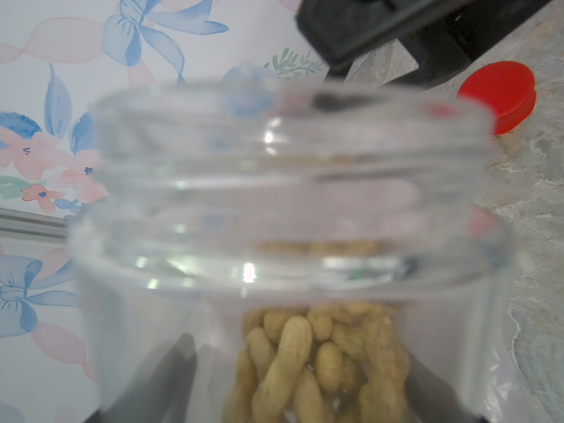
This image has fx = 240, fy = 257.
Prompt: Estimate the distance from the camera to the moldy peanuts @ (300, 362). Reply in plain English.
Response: It's 7.4 centimetres away.

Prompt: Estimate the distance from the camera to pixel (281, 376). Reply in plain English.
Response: It's 7.0 centimetres away.

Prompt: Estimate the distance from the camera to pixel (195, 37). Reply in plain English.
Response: It's 40.9 centimetres away.

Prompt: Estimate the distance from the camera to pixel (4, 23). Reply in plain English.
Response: It's 31.5 centimetres away.

